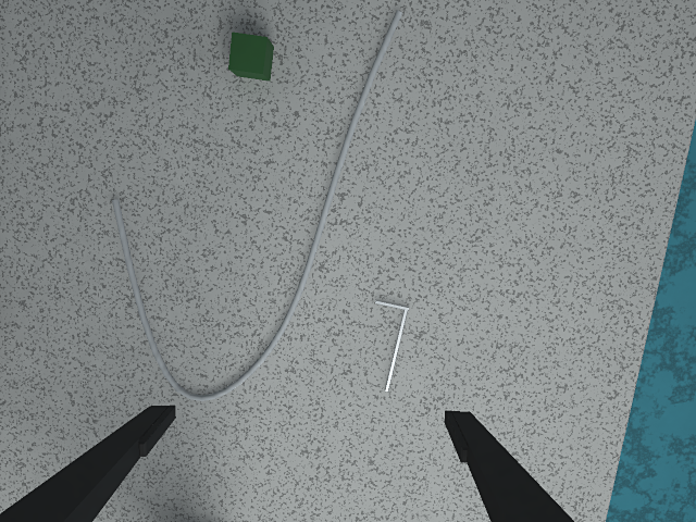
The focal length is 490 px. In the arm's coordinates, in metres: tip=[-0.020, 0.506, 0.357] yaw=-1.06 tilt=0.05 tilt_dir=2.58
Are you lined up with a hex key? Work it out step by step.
Hex key: pixel (398, 337)
Spot straight below the gripper: (350, 258)
Error right in the image: about 0.044 m
Error up in the image: about -0.069 m
Image right, in the arm's axes = (cos(yaw), sin(yaw)) = (cos(-1.06), sin(-1.06)) = (0.489, -0.872)
Image up, in the arm's axes = (-sin(yaw), cos(yaw)) = (0.872, 0.489)
Move = error right * image right + error up * image up = 0.044 * (0.489, -0.872) + (-0.069) * (0.872, 0.489) = (-0.039, -0.072) m
Goal = tip + move = (-0.020, 0.506) + (-0.039, -0.072) = (-0.059, 0.434) m
Distance to move = sqrt((-0.039)^2 + (-0.072)^2) = 0.082 m
Lined up (within 0.02 m)? 0.082 >= 0.02, so no
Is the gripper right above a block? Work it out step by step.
Block: pixel (250, 57)
Spot straight below the gripper: (350, 258)
Error right in the image: about -0.077 m
Error up in the image: about 0.159 m
Image right, in the arm's axes = (cos(yaw), sin(yaw)) = (cos(-1.06), sin(-1.06)) = (0.489, -0.872)
Image up, in the arm's axes = (-sin(yaw), cos(yaw)) = (0.872, 0.489)
Move = error right * image right + error up * image up = -0.077 * (0.489, -0.872) + 0.159 * (0.872, 0.489) = (0.101, 0.145) m
Goal = tip + move = (-0.020, 0.506) + (0.101, 0.145) = (0.081, 0.651) m
Distance to move = sqrt(0.101^2 + 0.145^2) = 0.177 m
Lined up (within 0.02 m)? 0.177 >= 0.02, so no
